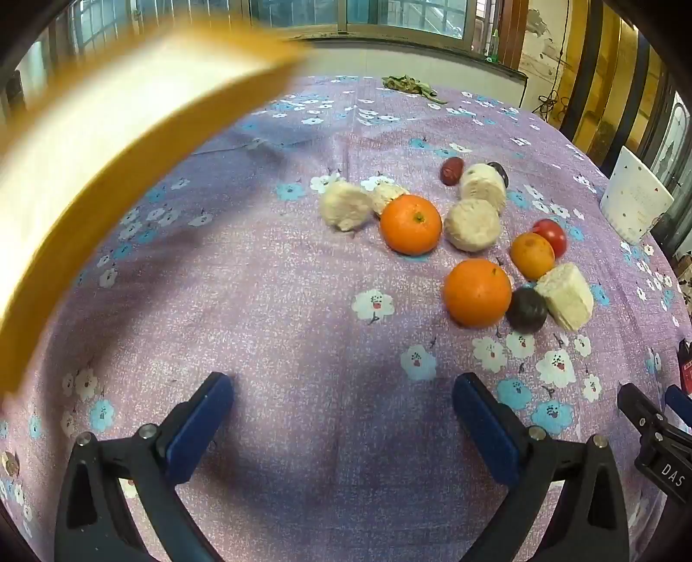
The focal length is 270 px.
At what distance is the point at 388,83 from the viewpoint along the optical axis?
399 millimetres

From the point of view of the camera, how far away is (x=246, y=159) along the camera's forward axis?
221mm

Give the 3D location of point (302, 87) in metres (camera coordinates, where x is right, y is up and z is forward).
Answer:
(-0.076, 0.413, 0.398)

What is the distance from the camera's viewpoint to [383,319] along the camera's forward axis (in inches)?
5.09

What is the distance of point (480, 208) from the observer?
0.450 ft

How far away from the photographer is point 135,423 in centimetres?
9.4

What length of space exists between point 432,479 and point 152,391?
5.46 inches

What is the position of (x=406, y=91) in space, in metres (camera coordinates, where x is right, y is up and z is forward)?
(0.125, 0.397, 0.386)

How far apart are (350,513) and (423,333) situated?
89 millimetres

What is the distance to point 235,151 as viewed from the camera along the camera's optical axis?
0.765 ft

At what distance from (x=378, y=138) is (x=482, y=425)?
26.4 centimetres

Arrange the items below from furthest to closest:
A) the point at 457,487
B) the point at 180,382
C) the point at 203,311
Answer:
the point at 203,311 > the point at 180,382 > the point at 457,487

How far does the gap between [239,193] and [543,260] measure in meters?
0.222

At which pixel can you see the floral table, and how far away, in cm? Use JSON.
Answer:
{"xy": [268, 277], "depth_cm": 14.3}

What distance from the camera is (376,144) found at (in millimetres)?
229

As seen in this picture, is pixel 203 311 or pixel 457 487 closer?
pixel 457 487

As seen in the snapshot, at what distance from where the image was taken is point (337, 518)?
0.079 m

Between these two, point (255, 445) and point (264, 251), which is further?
point (264, 251)
